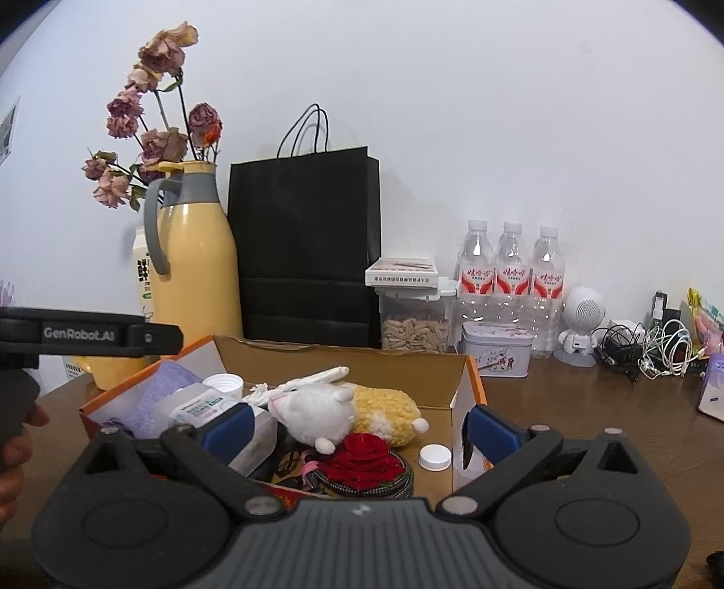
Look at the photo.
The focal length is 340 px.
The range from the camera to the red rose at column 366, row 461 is 22.7 centimetres.
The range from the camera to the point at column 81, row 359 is 40.2 centimetres.
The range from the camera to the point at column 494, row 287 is 51.7 centimetres.
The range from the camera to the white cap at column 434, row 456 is 27.8 centimetres.
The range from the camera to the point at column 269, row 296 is 53.3 centimetres.
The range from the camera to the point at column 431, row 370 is 36.4 centimetres.
